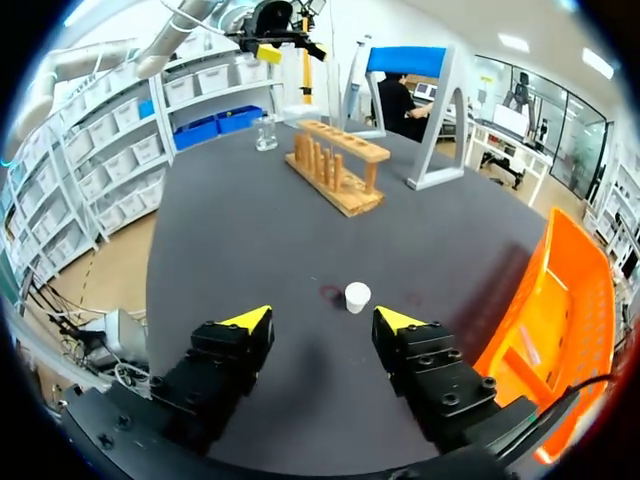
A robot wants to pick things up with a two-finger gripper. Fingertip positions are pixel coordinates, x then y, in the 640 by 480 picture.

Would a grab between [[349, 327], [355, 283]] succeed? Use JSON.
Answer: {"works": true}

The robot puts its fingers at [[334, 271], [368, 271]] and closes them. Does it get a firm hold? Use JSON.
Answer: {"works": false, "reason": "misses"}

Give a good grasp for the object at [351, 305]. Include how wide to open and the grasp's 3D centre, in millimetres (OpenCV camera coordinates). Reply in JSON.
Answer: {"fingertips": [[333, 304], [378, 304]], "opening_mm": 42, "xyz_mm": [29, 66, 185]}

